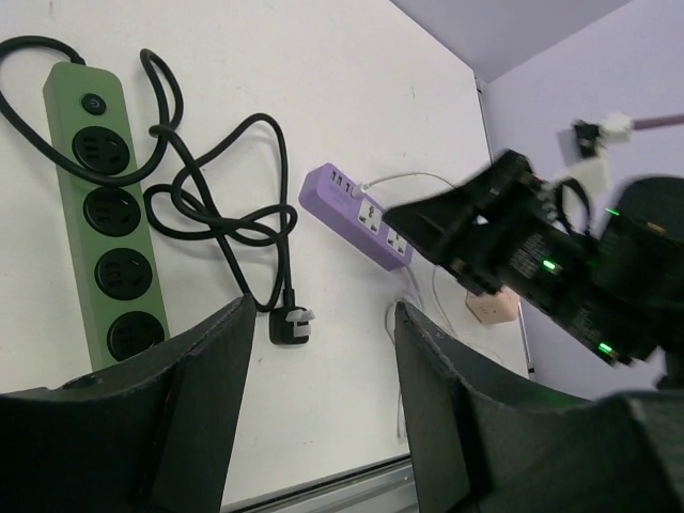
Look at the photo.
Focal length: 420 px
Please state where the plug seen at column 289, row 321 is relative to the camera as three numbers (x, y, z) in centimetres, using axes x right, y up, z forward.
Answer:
(-4.7, -5.7, 38.4)
